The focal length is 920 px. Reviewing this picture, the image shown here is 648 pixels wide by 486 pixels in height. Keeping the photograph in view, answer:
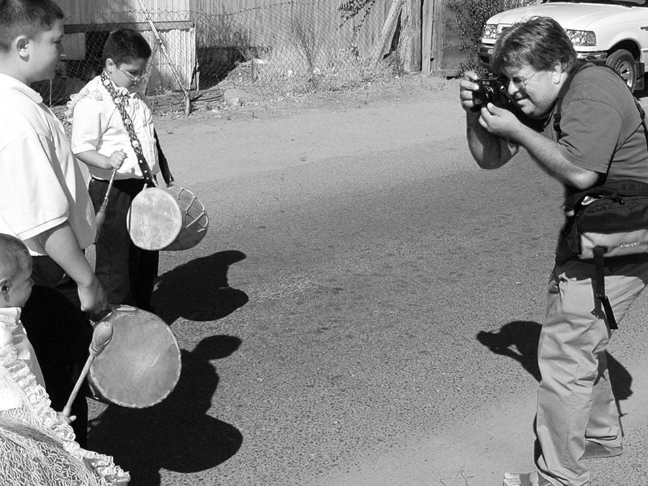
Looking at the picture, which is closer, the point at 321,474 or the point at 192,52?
the point at 321,474

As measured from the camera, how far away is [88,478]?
9.22ft

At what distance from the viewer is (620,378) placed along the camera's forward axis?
15.9ft

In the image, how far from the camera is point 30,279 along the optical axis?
9.71 feet

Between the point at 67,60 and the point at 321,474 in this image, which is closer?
the point at 321,474

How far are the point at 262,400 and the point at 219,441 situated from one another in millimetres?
446

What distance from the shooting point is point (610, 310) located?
3475mm

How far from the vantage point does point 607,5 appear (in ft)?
42.7

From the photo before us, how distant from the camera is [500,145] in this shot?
3.87m

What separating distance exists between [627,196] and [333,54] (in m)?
11.2

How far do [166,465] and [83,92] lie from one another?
7.06 feet

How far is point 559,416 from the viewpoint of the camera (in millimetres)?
3556

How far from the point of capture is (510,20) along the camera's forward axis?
13.0 meters

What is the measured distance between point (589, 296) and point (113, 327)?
5.94 feet

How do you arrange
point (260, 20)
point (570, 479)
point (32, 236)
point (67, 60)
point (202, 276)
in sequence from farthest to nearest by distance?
point (260, 20)
point (67, 60)
point (202, 276)
point (570, 479)
point (32, 236)

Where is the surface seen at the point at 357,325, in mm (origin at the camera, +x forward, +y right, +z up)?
(5468, 203, -495)

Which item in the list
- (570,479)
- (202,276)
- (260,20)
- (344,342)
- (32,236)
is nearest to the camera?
(32,236)

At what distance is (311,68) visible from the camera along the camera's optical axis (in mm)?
13514

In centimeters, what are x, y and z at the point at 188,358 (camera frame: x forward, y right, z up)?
(501, -75, -63)

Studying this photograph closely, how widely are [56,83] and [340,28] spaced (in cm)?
500

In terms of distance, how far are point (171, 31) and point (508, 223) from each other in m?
7.06

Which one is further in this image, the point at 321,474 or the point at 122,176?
the point at 122,176

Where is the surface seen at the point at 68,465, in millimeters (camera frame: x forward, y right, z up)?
(2787, -781, -682)
